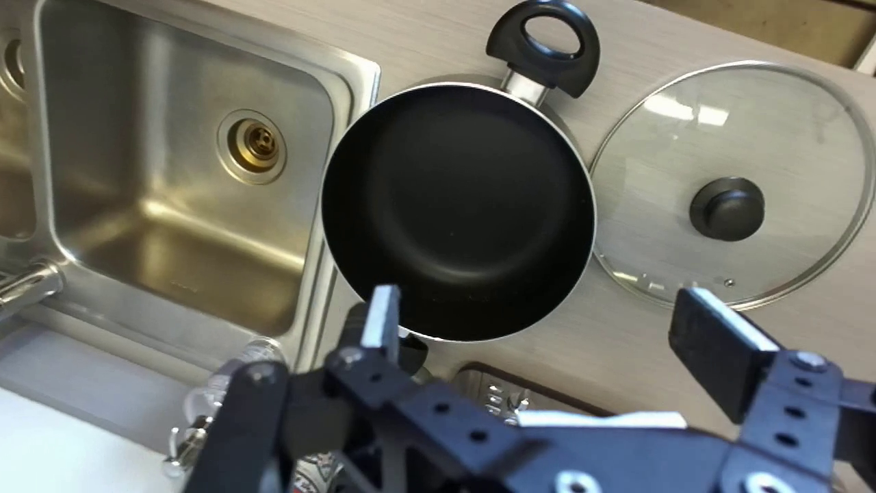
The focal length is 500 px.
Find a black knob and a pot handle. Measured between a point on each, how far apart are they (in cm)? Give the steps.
Black knob: at (728, 207), depth ~ 44.0 cm
Pot handle: at (558, 69), depth ~ 36.4 cm
Gap in the image plane ~ 19.2 cm
Depth gap = 44.0 - 36.4 = 7.6 cm
Straight-line distance = sqrt(gap in the image plane**2 + depth gap**2) = sqrt(19.2**2 + 7.6**2) = 20.6 cm
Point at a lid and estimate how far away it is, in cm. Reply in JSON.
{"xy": [734, 175], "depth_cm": 47.5}
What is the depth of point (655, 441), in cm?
9.2
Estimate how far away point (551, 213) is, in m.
0.521
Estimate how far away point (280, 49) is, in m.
0.509
